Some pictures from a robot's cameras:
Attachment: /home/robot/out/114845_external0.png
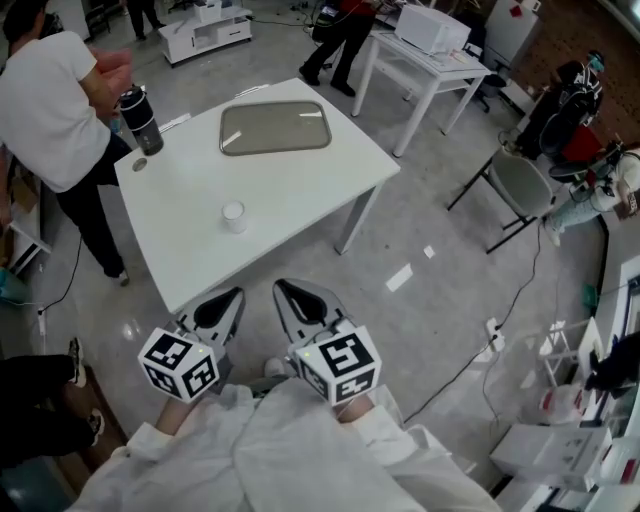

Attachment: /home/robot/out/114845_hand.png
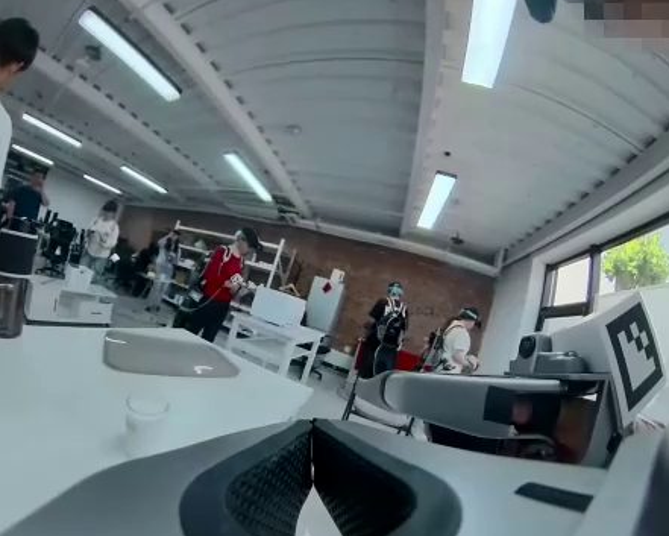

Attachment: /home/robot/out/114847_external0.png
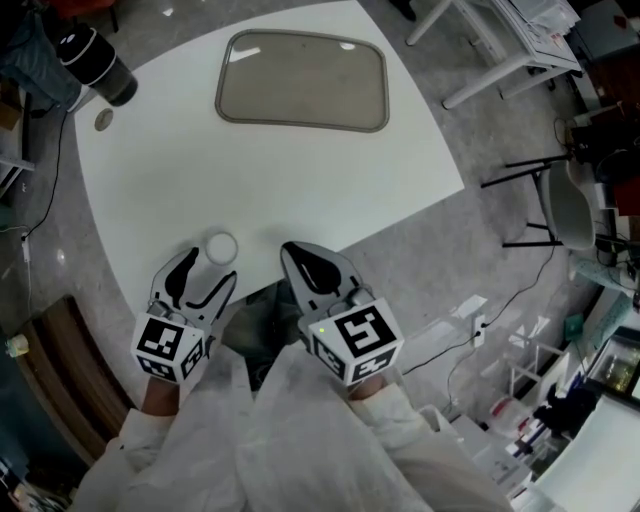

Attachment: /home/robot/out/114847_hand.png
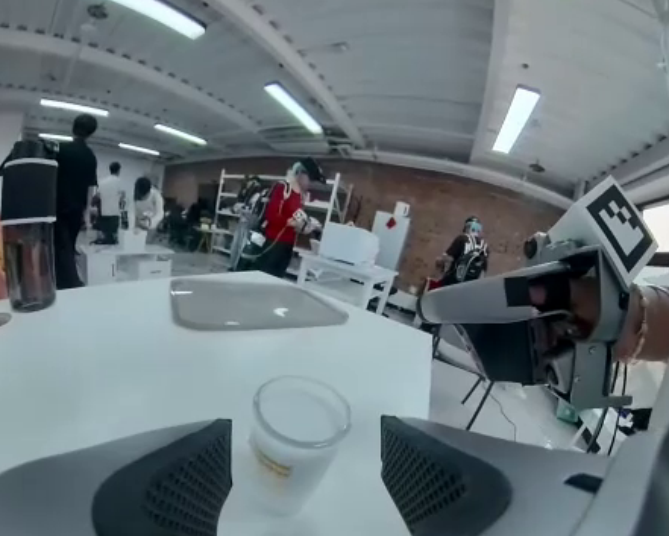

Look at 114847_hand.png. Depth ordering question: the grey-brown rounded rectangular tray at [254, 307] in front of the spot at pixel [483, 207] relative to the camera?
Yes
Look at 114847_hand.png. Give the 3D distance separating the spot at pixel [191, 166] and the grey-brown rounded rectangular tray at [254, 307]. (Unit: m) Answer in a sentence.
It's about 7.03 meters.
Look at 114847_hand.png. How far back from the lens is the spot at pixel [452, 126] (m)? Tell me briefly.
2.92 meters from the camera.
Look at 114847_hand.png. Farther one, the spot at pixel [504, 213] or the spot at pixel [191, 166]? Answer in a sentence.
The spot at pixel [191, 166] is farther.
